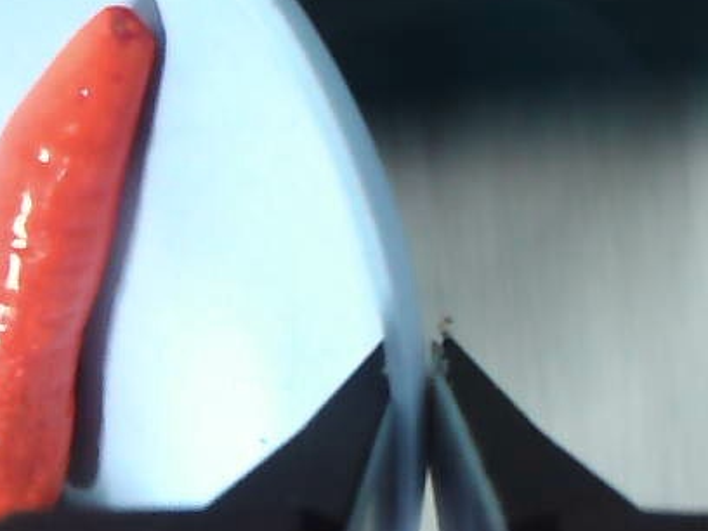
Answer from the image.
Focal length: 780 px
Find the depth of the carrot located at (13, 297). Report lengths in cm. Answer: 19.2 cm.
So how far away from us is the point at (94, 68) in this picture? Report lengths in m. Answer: 0.173 m.
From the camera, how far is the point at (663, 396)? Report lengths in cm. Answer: 21.2 cm.
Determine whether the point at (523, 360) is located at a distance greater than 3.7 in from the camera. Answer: Yes.
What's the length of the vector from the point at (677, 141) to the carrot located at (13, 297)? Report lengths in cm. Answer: 16.9 cm.
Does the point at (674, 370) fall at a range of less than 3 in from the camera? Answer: No.
